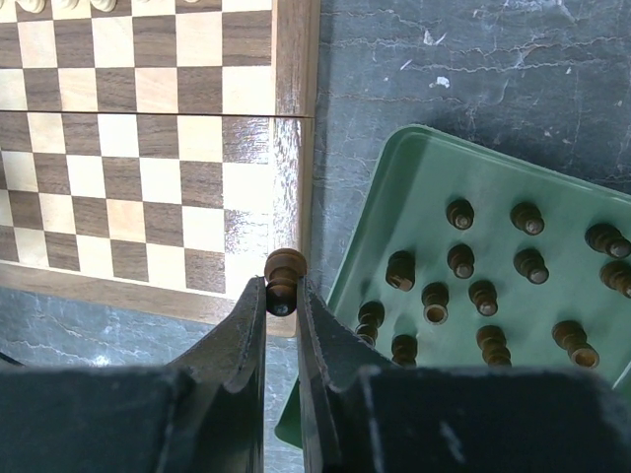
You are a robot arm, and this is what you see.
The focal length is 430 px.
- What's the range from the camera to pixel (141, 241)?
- About 29.3 cm.
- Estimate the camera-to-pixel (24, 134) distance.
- About 29.4 cm.
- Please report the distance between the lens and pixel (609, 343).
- About 26.2 cm.
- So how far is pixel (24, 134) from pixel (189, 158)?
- About 13.6 cm.
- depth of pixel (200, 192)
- About 27.2 cm.
